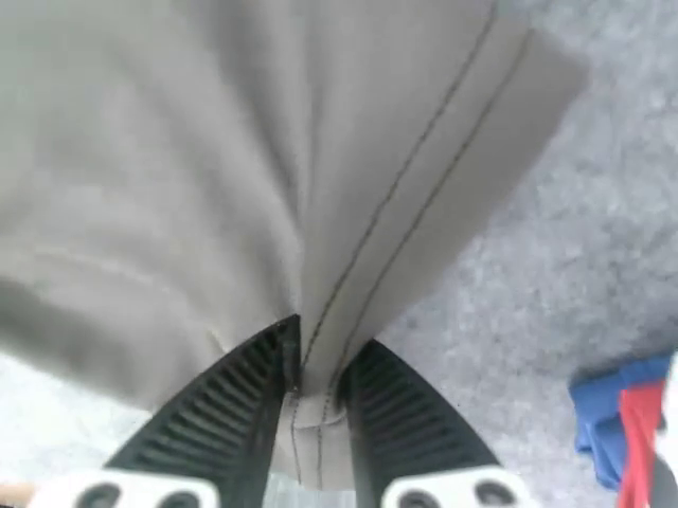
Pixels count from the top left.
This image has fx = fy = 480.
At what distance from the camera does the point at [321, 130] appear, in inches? about 4.6 inches
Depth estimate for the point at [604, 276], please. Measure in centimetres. about 14.1 centimetres
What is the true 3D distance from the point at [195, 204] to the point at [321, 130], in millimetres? about 44 millimetres
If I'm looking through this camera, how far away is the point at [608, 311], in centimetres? about 14.9 centimetres
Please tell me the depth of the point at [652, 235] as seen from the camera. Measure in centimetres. about 13.2 centimetres
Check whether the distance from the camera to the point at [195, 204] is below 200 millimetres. yes
